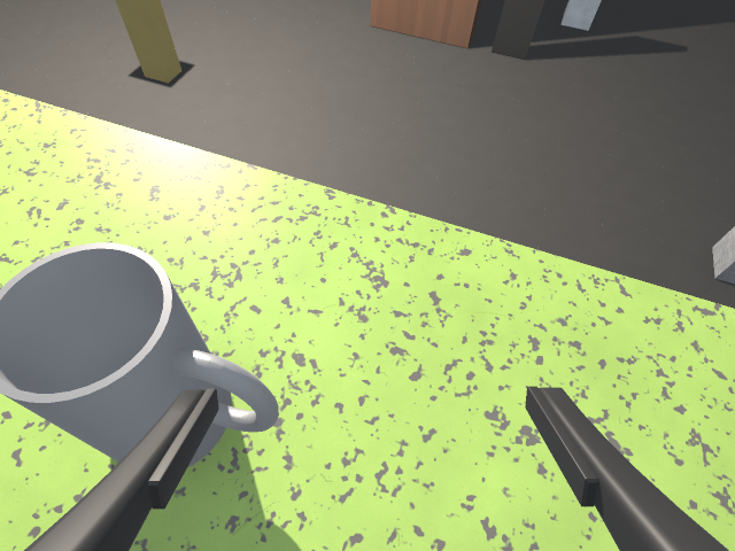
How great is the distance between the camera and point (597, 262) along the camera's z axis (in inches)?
53.92

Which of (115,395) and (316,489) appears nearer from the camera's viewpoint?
(115,395)

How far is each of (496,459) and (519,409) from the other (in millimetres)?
33

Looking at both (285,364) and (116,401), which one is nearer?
(116,401)

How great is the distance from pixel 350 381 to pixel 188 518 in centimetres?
10.5

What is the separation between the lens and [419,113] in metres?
1.75

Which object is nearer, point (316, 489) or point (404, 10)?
point (316, 489)

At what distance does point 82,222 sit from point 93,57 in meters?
1.98

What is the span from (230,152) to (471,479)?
1535 millimetres

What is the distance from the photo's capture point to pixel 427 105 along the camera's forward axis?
1777 mm

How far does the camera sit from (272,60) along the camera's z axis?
1.91 meters

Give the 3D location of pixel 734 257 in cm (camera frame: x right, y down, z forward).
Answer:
(102.5, -5.0, 128.6)

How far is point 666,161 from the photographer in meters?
1.64

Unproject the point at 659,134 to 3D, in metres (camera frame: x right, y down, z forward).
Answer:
(1.097, -0.528, 1.729)

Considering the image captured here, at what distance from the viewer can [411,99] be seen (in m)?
1.79

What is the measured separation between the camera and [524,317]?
296 mm

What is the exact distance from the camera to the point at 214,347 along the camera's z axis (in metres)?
0.28
